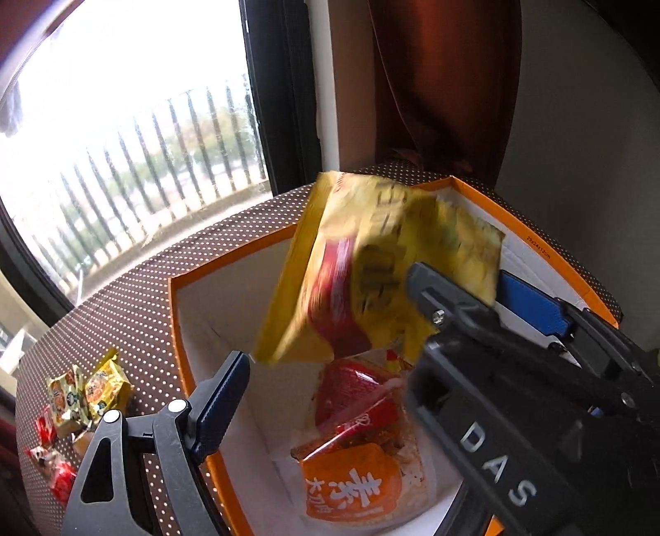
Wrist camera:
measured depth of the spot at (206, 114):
41cm
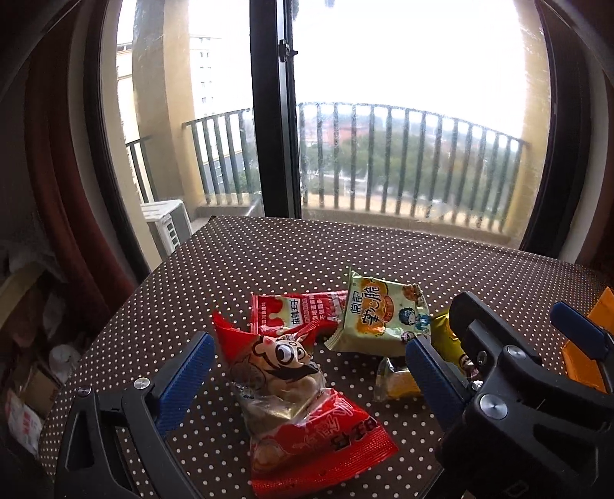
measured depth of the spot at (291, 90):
42cm
